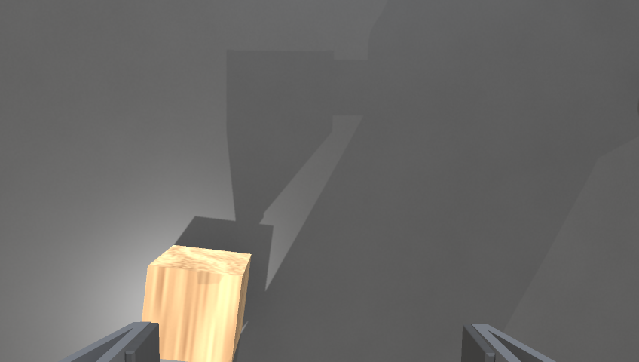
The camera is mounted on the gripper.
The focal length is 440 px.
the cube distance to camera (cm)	13.3
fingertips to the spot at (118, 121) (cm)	10.5
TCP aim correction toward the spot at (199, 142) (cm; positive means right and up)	(-4.0, 4.8)
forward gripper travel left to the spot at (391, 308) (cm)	6.1
